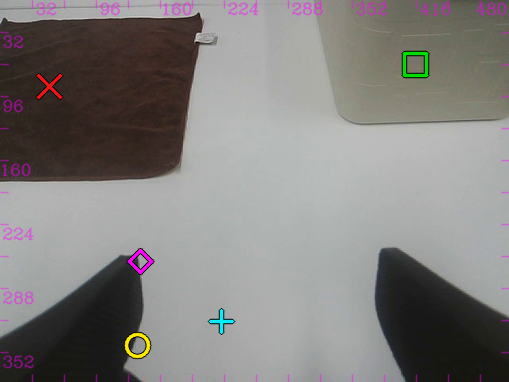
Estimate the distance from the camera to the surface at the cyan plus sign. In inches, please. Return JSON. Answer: {"result_in": 13.5}
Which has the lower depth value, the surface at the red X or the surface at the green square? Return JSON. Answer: {"result": "surface at the green square"}
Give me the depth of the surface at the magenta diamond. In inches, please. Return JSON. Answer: {"result_in": 14.9}
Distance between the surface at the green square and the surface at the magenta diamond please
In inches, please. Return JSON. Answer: {"result_in": 13.4}
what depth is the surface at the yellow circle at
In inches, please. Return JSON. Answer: {"result_in": 13.1}
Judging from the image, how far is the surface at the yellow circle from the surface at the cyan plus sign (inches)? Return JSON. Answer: {"result_in": 2.8}
